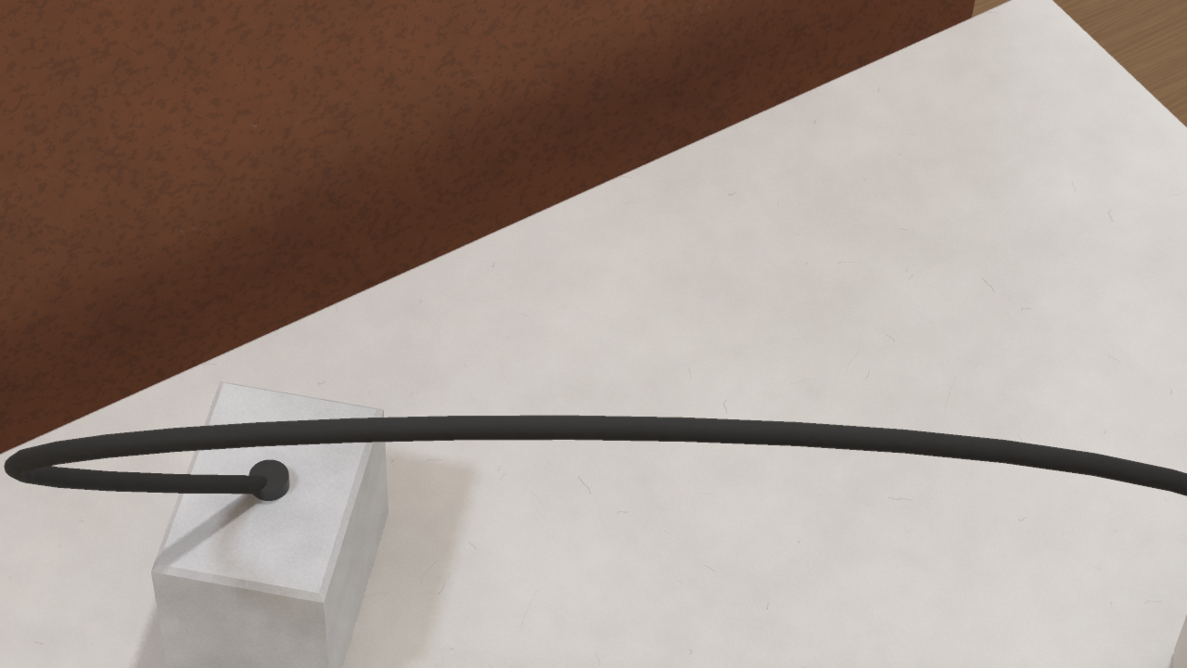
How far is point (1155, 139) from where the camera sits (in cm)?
105.8

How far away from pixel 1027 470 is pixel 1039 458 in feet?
0.918

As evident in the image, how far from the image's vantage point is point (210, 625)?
0.858 metres

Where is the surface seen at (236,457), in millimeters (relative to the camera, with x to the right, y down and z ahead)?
(-116, 40, 867)

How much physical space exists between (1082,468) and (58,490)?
40.0cm

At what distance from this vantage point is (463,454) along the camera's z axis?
0.949m

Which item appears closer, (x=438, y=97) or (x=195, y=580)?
(x=195, y=580)

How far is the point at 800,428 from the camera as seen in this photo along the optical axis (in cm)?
65.1

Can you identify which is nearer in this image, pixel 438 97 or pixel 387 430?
pixel 387 430

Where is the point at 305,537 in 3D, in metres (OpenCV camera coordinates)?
(-0.091, 0.065, 0.848)

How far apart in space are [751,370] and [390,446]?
135 millimetres

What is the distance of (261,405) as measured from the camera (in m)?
0.881

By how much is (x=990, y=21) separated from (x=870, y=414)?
0.215m

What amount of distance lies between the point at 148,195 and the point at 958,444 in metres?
0.399

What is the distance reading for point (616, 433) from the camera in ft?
2.104

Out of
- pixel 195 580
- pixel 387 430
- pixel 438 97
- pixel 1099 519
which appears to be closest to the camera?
pixel 387 430

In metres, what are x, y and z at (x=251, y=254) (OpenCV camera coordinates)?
(-0.130, -0.030, 1.021)

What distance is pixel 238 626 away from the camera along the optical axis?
2.806 feet

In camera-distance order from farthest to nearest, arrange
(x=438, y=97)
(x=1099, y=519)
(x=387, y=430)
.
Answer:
1. (x=438, y=97)
2. (x=1099, y=519)
3. (x=387, y=430)

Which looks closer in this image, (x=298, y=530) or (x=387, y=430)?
(x=387, y=430)

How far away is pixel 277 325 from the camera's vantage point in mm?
1060

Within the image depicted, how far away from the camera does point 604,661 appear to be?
896 mm

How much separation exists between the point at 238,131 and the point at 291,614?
20.7 centimetres
